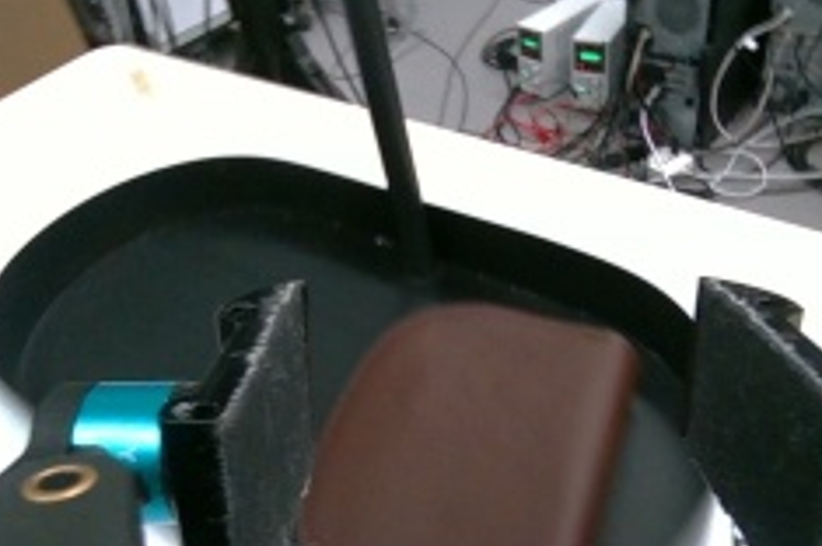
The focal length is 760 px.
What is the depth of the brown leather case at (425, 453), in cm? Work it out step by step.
True span ≈ 8.6 cm
Endpoints: (326, 428), (604, 500)
Apparent span = √((604 - 326)² + (500 - 428)²) = 287 px
Depth = focal length × true span / apparent span = 760 × 8.6 / 287 = 22.8 cm
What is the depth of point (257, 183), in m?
0.36
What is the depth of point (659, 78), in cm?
137.8
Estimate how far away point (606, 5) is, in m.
1.57
